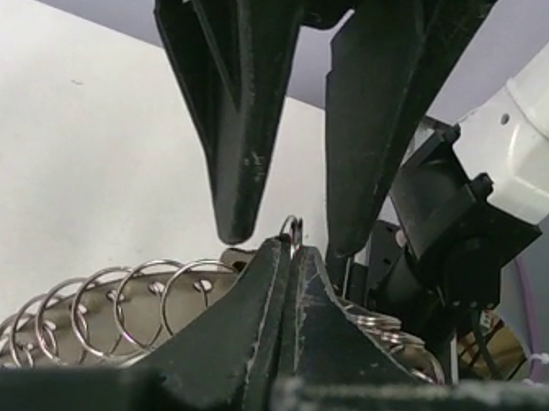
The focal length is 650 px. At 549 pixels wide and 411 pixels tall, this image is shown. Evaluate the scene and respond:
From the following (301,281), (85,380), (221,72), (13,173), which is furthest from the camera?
(13,173)

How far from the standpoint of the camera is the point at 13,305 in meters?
0.40

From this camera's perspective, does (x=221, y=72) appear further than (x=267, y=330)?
Yes

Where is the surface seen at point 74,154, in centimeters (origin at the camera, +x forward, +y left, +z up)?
(50.5, 15.4, 4.0)

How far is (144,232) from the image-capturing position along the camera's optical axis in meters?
0.47

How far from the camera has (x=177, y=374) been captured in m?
0.08

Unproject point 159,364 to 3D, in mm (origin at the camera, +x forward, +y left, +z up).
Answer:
(80, 14, -19)

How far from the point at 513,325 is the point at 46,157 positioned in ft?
1.29

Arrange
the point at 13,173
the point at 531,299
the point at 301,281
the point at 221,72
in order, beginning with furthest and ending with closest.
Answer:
the point at 531,299 → the point at 13,173 → the point at 221,72 → the point at 301,281

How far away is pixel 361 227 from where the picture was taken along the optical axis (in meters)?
0.18

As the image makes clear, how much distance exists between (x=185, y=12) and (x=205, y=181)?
35.0 centimetres

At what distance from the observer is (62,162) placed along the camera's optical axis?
19.51 inches

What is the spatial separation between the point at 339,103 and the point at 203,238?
304mm

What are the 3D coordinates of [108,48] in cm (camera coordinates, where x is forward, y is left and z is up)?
(62.6, 16.0, 15.3)

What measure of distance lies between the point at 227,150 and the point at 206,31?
32mm

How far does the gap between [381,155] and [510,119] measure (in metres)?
0.21

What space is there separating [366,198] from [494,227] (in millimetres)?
219

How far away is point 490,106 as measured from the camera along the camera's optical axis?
36.7cm

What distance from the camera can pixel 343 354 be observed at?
8.3 centimetres

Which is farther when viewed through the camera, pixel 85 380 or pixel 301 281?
pixel 301 281

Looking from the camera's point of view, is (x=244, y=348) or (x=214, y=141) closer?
(x=244, y=348)

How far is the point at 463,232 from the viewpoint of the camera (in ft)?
1.21

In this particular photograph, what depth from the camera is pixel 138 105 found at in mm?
575
